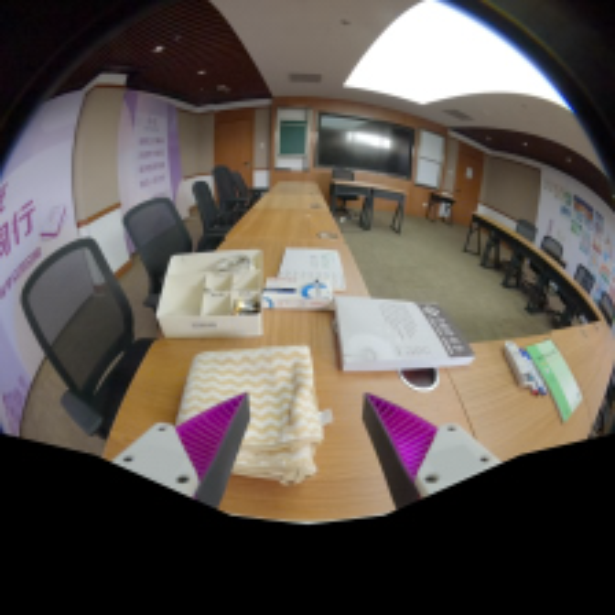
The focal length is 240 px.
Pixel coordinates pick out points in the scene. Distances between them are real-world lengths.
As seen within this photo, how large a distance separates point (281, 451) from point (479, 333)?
2.128 metres

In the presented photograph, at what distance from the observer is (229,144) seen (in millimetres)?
4364

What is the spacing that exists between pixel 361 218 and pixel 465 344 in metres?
3.934

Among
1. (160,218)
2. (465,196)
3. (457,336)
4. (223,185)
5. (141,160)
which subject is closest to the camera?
(457,336)

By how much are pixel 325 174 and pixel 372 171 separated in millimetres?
1108

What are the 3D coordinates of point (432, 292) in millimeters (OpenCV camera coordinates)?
(1277, -146, 2233)

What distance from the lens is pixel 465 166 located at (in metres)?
4.572

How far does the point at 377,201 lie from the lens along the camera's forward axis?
16.945ft

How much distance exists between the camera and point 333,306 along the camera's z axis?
545 millimetres

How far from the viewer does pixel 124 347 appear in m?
0.784

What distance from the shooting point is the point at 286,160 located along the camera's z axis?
4698mm

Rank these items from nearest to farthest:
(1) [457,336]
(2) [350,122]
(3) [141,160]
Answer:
(1) [457,336] → (3) [141,160] → (2) [350,122]

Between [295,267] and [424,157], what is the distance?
6.010 m

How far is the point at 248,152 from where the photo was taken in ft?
14.899

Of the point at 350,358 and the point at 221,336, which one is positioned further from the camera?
the point at 221,336

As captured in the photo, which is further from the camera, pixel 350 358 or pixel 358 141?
pixel 358 141

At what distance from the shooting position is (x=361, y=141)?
14.464 feet

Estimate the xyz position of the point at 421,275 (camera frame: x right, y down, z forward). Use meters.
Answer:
(1.297, -0.351, 2.520)

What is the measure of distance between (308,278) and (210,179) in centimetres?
548.9

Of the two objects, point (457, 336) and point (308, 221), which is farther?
point (308, 221)

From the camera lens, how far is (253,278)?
1.619ft

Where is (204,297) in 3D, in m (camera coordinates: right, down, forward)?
(-0.204, -0.017, 0.445)

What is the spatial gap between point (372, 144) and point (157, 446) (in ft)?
19.587
